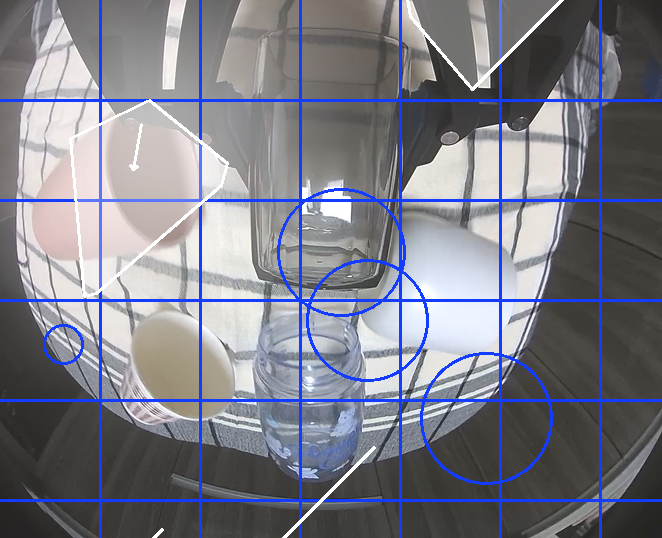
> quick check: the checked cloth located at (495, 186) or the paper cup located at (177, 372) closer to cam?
The paper cup.
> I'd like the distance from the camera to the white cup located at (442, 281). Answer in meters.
0.092 m.
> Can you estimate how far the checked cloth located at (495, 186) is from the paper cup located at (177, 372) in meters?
0.236 m.
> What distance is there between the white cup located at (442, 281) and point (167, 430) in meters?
0.324 m.
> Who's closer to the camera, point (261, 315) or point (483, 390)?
Point (261, 315).
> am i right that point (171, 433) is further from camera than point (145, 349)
Yes.
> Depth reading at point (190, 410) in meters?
0.106 m.
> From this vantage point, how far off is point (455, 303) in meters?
0.092 m.
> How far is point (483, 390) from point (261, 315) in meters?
0.244 m.
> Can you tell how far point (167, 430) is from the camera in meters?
0.200 m.
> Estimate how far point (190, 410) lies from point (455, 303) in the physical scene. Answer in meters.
0.145 m.
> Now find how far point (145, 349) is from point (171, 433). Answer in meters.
0.203 m.
